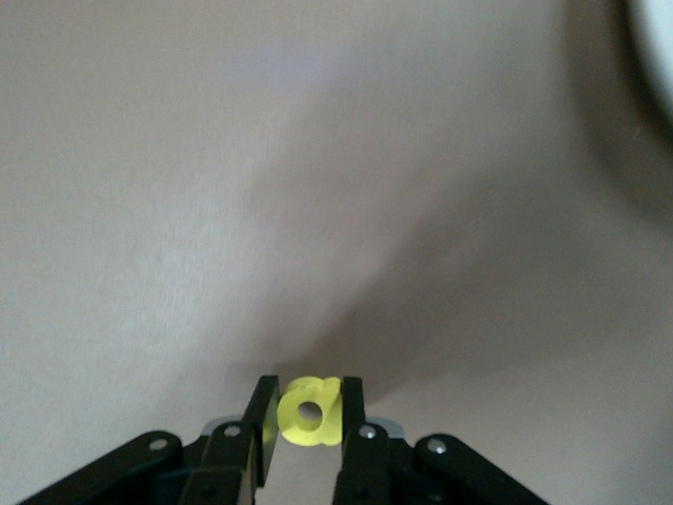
Tell me the distance from the viewpoint to the spot at (419,349). Report lengths in cm. Use a full sentence.
Along the camera's viewing axis, the spot at (419,349) is 16.9 cm out.
Compute the depth of the spot at (163,141) in camera coordinates. Report lengths in cm. Tell me briefly.
The depth of the spot at (163,141) is 16.0 cm.
Tell me the distance between the camera and the spot at (69,72). Report lengths in cm. Use a full sentence.
The spot at (69,72) lies at roughly 15.8 cm from the camera.
i need the depth for the spot at (505,322)
Report lengths in cm. Use a full sentence.
The estimated depth of the spot at (505,322) from the camera is 16.7 cm.
What's the camera depth reading for the spot at (586,452)? Report lengths in cm. Use a full sentence.
In camera coordinates, the spot at (586,452) has a depth of 17.5 cm.
Is the spot at (495,67) less than 7.6 cm from the camera? Reply YES or NO.
NO.
